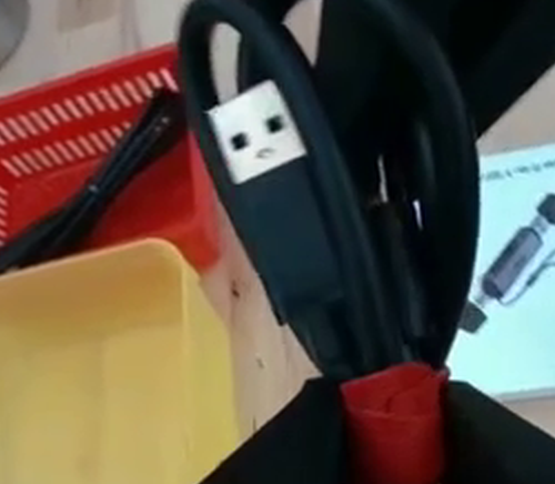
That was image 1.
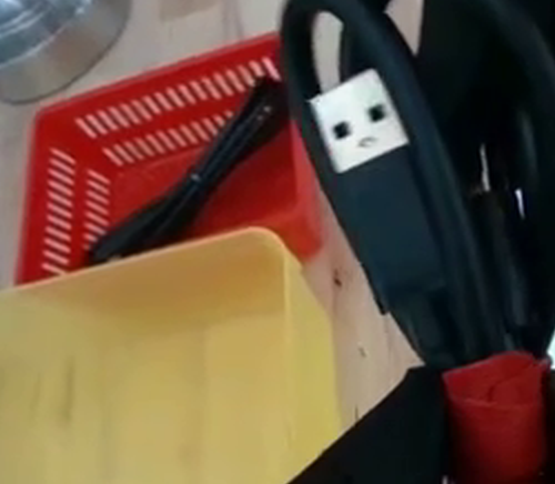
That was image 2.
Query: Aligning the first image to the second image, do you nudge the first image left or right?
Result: right
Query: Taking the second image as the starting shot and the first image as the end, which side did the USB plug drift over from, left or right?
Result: right
